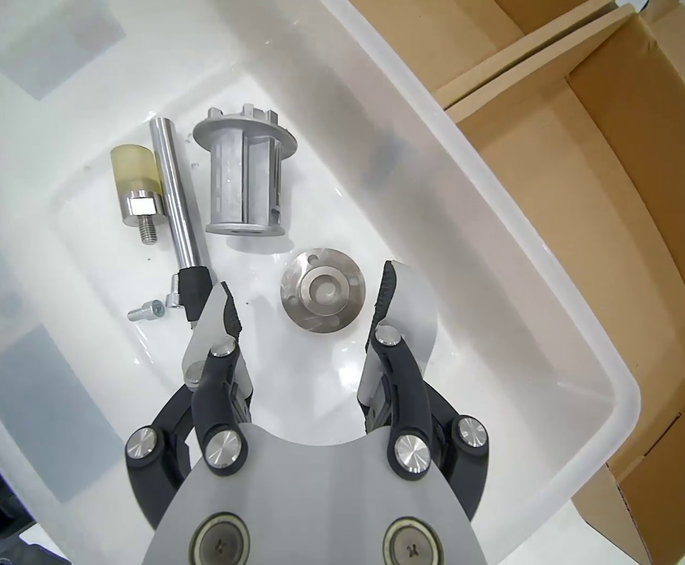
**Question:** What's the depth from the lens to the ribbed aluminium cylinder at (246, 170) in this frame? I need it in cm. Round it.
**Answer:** 14 cm

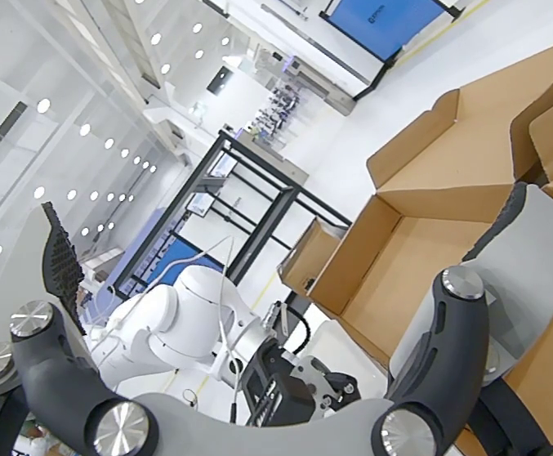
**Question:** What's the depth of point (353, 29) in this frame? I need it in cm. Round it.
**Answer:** 443 cm

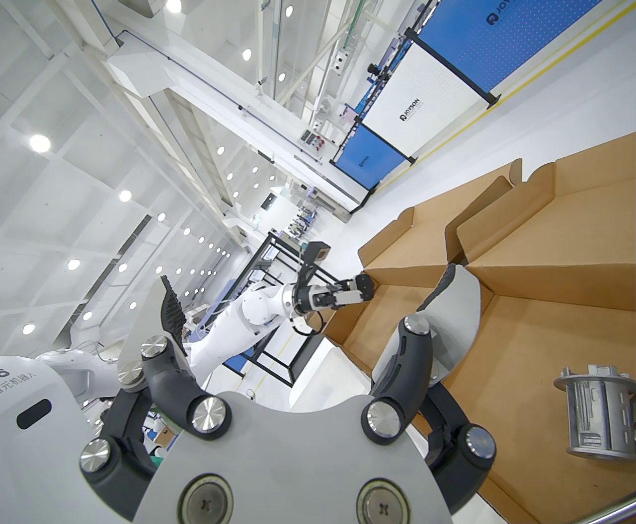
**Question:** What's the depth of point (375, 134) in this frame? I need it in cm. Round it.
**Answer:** 387 cm

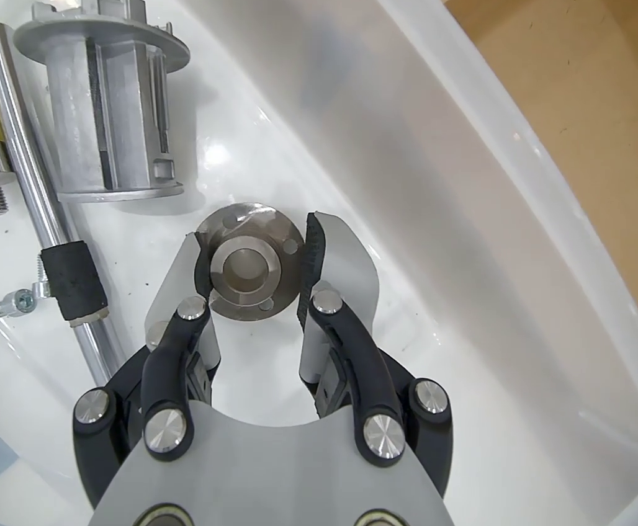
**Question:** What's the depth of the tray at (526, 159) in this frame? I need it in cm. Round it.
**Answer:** 5 cm

